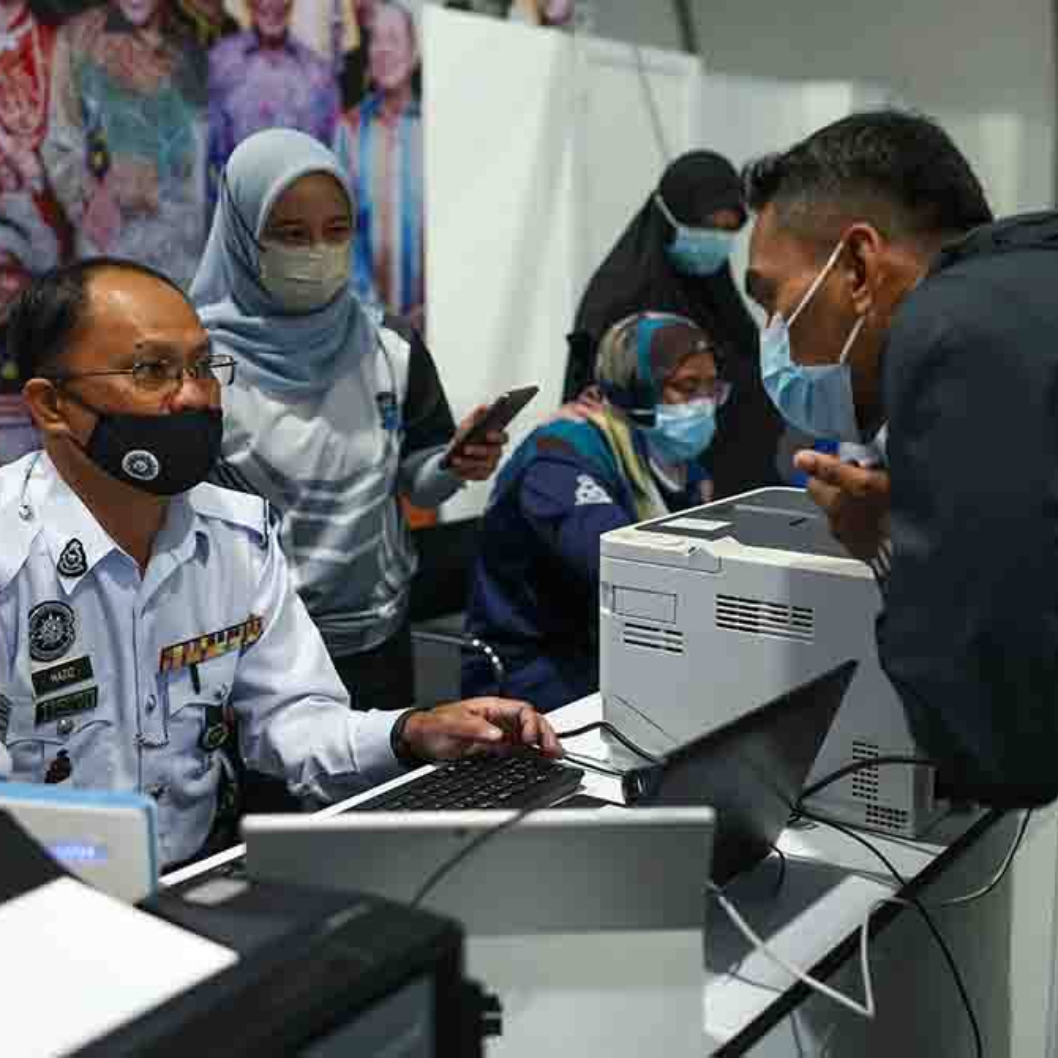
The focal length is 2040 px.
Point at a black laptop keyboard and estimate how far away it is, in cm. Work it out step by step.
Pixel: (482, 785)
Edge pixels: (351, 807), (581, 774)
Apparent size = √((581 - 351)² + (807 - 774)²) = 232 px
True size ≈ 20.8 cm
Distance = focal length × true size / apparent size = 2040 × 20.8 / 232 = 182.9 cm
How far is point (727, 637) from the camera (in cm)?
187.5
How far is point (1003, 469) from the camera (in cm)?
145.4
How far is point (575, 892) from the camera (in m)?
1.428
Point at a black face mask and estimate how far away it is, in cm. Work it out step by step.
Pixel: (158, 449)
Edge pixels: (86, 450), (221, 446)
Apparent size = √((221 - 86)² + (450 - 446)²) = 135 px
True size ≈ 12.2 cm
Distance = focal length × true size / apparent size = 2040 × 12.2 / 135 = 184.4 cm
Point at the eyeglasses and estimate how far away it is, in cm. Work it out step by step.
Pixel: (163, 373)
Edge pixels: (46, 378), (234, 370)
Apparent size = √((234 - 46)² + (378 - 370)²) = 188 px
True size ≈ 17.0 cm
Distance = focal length × true size / apparent size = 2040 × 17.0 / 188 = 184.5 cm
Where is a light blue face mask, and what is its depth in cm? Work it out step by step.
Pixel: (812, 382)
Edge pixels: (823, 436), (832, 248)
Apparent size = √((832 - 823)² + (436 - 248)²) = 188 px
True size ≈ 17.1 cm
Distance = focal length × true size / apparent size = 2040 × 17.1 / 188 = 185.6 cm
